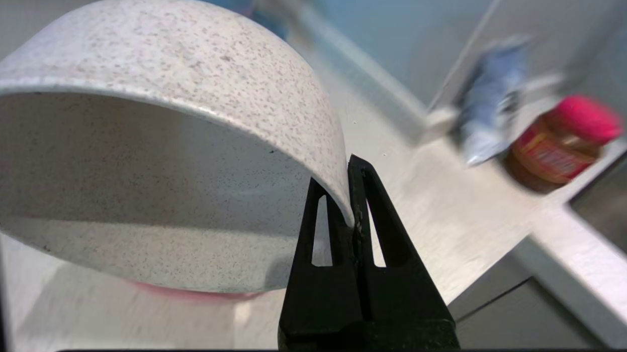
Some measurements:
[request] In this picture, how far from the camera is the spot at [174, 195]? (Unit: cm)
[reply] approximately 18.4 cm
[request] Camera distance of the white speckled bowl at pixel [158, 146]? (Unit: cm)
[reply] approximately 17.4 cm
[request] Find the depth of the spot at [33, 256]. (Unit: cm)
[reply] approximately 23.8 cm
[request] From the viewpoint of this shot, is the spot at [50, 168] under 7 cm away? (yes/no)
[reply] no
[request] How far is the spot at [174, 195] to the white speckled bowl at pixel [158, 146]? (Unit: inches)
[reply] approximately 1.1 in
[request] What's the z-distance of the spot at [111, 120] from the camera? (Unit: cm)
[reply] approximately 15.2 cm
